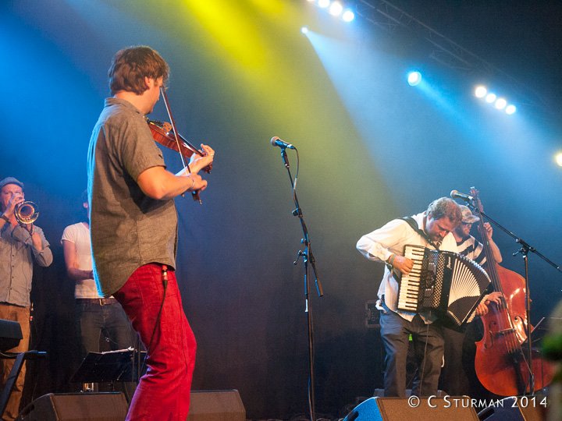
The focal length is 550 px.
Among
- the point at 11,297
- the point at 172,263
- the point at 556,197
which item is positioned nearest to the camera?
the point at 172,263

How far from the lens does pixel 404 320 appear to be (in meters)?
4.96

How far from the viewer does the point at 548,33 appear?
7.47 m

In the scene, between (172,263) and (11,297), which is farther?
(11,297)

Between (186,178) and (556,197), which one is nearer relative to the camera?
(186,178)

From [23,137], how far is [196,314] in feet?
7.94

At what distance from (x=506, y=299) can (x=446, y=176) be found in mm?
2654

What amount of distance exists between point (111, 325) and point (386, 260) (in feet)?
8.29

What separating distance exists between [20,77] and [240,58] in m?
2.36

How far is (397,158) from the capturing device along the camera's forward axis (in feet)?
25.0

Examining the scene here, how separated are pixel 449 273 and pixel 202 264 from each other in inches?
99.4

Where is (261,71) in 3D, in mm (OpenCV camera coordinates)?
(-236, -1655, 6531)

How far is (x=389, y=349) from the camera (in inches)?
194

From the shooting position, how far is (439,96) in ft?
26.1

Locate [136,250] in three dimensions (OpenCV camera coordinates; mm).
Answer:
(-646, 179, 2453)

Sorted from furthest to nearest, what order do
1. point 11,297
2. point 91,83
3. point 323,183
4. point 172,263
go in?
point 323,183
point 91,83
point 11,297
point 172,263

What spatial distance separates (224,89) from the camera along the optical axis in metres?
6.19

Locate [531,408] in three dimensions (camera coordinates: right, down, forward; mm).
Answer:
(1467, 1161, 3213)

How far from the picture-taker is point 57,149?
531cm

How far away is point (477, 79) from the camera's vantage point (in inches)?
311

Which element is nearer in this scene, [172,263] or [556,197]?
[172,263]

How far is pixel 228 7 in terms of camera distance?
6.34 metres

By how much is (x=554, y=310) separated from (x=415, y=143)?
2.97m
